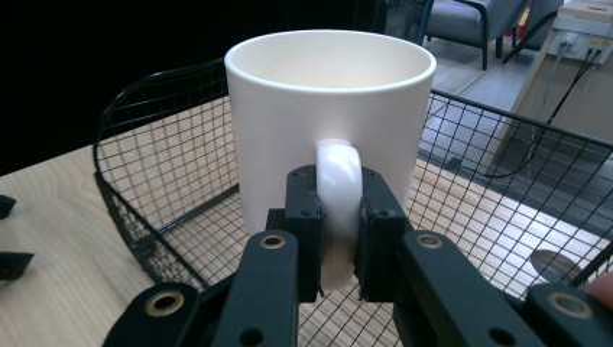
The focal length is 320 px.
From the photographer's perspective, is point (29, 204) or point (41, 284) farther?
point (29, 204)

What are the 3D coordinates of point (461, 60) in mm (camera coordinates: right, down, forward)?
(1370, -995, 2745)

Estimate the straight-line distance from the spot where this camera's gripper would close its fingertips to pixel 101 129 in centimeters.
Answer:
20.4

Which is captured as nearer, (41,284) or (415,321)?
(415,321)

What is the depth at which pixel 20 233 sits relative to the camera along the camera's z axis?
319 mm

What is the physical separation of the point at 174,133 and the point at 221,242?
0.242m

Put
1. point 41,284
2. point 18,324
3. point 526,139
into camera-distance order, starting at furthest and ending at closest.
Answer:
point 526,139
point 41,284
point 18,324

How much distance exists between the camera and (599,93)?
118.3 centimetres

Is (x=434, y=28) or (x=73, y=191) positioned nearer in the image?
(x=73, y=191)

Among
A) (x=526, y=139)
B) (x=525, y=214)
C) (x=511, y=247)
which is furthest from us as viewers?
(x=526, y=139)

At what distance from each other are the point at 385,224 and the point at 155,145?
17.97 inches

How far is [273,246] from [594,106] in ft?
5.341

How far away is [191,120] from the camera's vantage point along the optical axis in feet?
1.709

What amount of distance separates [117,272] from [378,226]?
0.298m

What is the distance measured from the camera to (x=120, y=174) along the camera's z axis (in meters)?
0.400

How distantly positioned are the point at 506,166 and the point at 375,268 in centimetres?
162.1

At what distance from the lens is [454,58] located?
2.760m

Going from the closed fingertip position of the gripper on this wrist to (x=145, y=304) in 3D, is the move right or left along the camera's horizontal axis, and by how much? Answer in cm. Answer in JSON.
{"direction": "left", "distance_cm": 3.7}

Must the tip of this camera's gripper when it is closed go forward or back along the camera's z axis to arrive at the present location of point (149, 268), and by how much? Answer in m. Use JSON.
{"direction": "forward", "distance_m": 0.170}

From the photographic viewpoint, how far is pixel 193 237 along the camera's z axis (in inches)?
12.65

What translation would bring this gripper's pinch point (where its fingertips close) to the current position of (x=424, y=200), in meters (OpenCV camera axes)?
(0.137, 0.027, 0.274)

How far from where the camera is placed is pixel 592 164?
144.5cm

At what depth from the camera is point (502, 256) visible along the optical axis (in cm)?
31.9

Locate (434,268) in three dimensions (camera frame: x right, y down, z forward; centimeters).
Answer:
(2.5, 1.9, 6.1)

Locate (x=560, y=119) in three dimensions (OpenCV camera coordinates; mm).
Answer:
(1050, -223, 1288)

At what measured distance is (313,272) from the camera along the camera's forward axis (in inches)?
2.99

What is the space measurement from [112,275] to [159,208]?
3.39 inches
